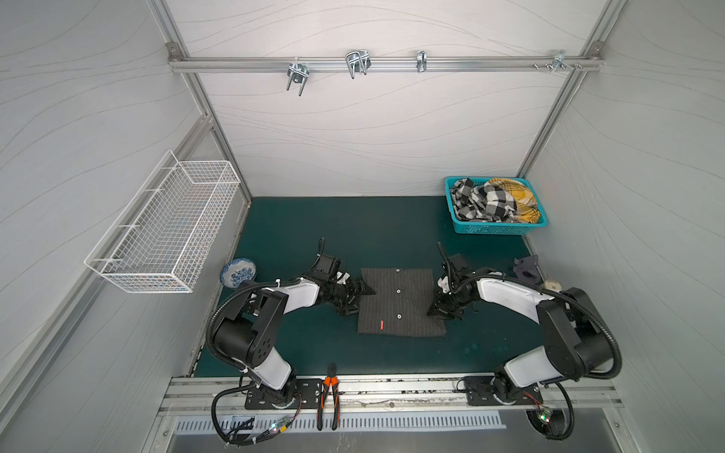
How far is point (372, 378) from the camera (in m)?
0.78
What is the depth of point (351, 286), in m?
0.82
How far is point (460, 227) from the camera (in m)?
1.07
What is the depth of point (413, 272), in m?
0.97
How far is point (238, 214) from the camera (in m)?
1.21
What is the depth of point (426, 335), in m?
0.83
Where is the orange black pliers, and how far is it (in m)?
(331, 379), 0.765 m
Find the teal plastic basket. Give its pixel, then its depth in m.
(460, 227), 1.070 m
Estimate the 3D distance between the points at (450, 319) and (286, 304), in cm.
52.1
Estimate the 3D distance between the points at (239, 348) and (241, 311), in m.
0.06
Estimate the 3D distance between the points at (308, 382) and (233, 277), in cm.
44.7
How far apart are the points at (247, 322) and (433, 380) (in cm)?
56.8
